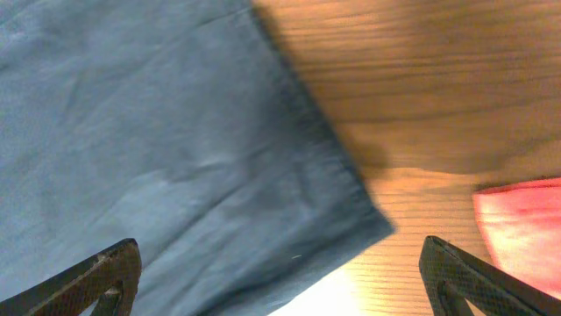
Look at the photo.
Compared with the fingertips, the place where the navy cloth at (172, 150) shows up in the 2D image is higher.
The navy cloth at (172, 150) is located 140 millimetres from the end effector's fingertips.
